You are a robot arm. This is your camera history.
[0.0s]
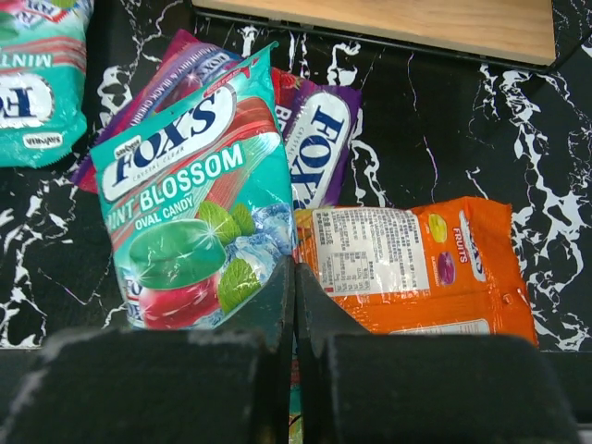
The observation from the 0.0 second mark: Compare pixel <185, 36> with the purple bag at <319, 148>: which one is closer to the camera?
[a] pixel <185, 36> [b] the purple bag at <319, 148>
[b]
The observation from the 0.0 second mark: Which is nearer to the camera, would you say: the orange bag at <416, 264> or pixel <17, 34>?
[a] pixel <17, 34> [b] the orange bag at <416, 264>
[b]
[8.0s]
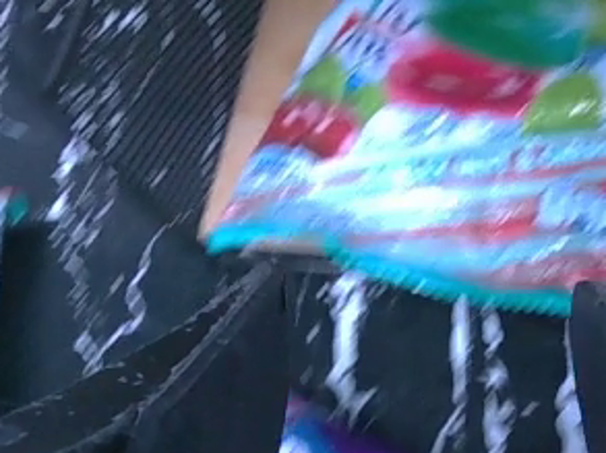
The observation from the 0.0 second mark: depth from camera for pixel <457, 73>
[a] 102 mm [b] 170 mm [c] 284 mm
[c]
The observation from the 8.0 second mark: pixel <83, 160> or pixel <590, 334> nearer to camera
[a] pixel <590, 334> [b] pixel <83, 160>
[a]
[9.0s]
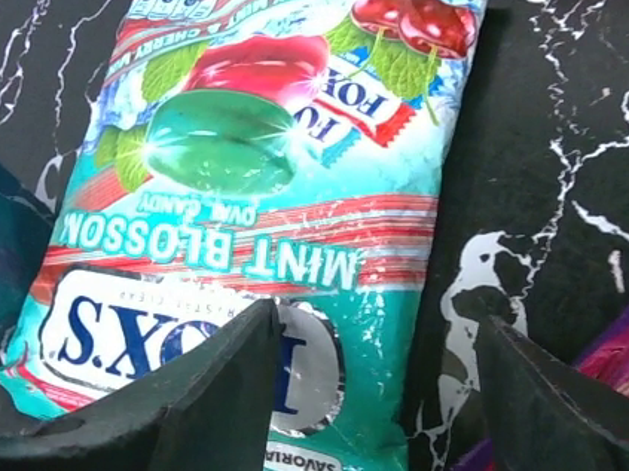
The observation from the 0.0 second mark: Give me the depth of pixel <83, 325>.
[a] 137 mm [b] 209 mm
[b]
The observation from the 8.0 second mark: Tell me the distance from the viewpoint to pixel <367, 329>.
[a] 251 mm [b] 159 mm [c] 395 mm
[a]
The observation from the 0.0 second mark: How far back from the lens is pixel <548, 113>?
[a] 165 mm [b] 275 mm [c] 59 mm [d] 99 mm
[b]
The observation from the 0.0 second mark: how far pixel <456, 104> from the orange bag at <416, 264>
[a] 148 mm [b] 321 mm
[a]
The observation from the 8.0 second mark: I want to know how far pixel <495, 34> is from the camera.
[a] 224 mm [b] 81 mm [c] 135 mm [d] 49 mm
[a]
